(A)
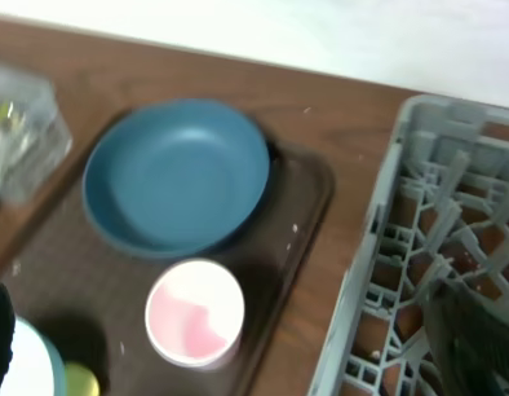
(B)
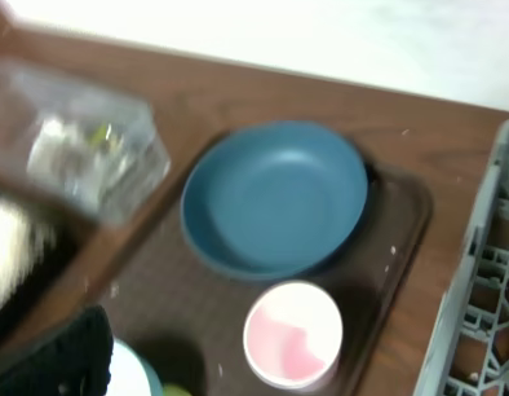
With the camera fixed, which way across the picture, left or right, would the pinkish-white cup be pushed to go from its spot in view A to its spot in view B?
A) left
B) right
B)
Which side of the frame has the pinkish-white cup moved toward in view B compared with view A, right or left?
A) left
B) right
B)
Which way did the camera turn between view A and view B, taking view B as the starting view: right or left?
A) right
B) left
A)
